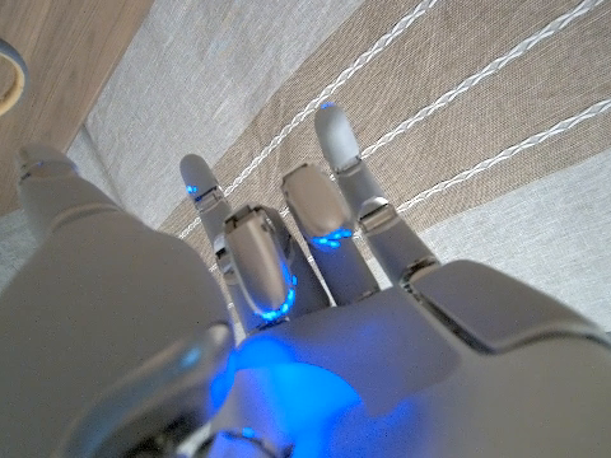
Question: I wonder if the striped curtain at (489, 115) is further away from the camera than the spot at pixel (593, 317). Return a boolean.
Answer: false

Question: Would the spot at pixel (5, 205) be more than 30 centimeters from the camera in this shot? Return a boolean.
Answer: true

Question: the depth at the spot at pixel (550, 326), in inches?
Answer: 2.3 inches

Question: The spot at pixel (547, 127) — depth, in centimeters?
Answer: 39.5 centimeters

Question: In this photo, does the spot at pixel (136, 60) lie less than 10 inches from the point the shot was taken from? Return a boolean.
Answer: false

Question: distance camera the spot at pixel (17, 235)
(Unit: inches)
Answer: 25.0 inches

